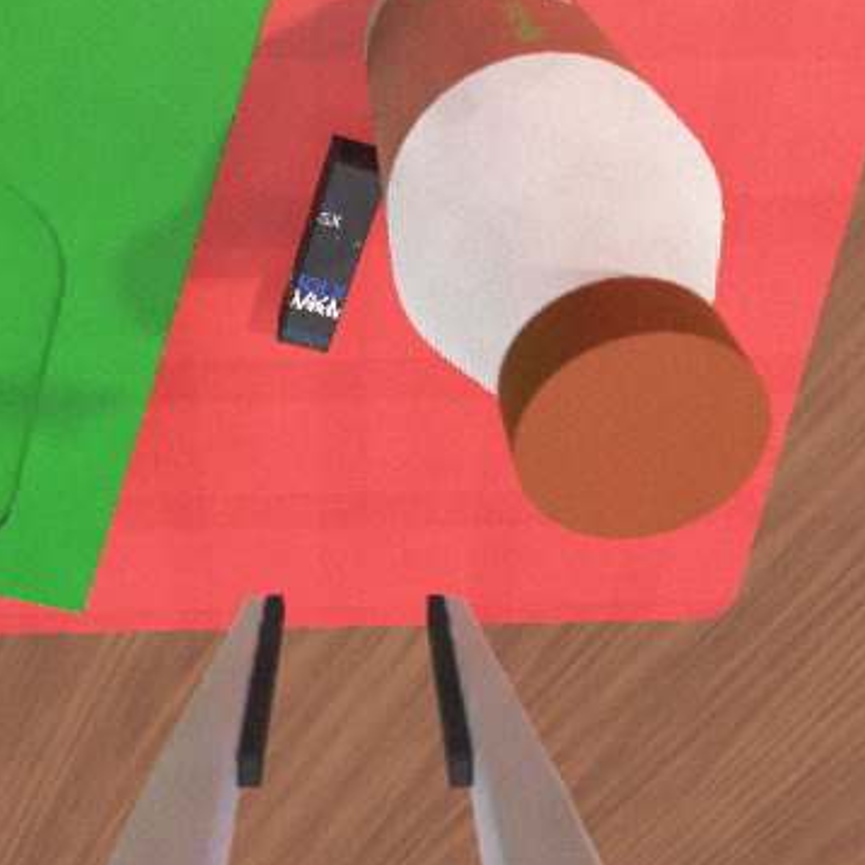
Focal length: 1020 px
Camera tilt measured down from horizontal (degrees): 53°
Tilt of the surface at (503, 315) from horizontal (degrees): 69°
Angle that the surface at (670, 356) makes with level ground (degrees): 0°
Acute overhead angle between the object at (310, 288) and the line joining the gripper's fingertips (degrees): 73°
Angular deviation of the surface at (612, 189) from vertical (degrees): 21°
